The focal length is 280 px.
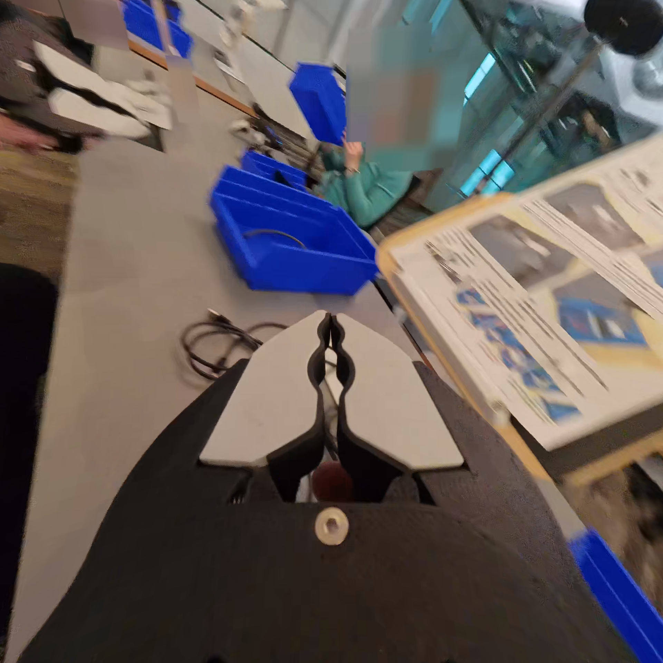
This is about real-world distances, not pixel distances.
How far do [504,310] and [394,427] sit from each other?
1.037ft

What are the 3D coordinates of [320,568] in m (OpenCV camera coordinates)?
(-0.002, 0.038, 0.045)

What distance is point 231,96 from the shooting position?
1564 mm

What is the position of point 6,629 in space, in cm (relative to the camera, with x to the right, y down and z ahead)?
(-23.8, 21.8, 20.3)

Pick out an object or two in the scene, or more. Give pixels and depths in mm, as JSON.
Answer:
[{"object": "yellow-edged board", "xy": [520, 323], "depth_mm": 314}]

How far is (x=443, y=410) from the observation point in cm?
7.8

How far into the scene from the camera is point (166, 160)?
58.8 cm

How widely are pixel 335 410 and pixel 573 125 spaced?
5310 mm

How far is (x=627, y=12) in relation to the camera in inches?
46.36

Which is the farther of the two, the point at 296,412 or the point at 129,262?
the point at 129,262

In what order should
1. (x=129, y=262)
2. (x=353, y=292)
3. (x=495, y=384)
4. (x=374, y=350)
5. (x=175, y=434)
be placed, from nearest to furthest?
(x=175, y=434)
(x=374, y=350)
(x=495, y=384)
(x=129, y=262)
(x=353, y=292)

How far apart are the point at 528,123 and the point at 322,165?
3.852ft

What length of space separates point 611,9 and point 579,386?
199.4cm

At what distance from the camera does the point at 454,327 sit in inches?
12.80

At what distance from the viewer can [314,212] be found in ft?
2.08

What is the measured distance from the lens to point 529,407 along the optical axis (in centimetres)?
26.4

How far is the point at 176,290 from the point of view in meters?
0.38

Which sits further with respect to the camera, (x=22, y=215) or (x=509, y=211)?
(x=22, y=215)
